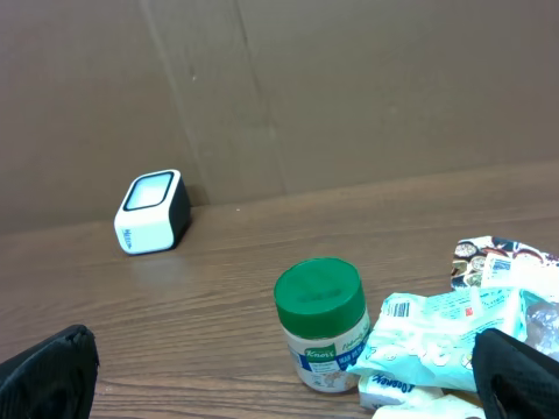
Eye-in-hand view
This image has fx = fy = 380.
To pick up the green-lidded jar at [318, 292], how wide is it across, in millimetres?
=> 60 millimetres
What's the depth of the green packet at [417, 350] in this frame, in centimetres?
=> 24.1 centimetres
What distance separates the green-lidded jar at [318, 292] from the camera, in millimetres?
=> 270 millimetres
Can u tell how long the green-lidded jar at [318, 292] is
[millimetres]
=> 99 millimetres
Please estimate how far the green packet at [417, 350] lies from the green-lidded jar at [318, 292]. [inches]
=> 2.9 inches
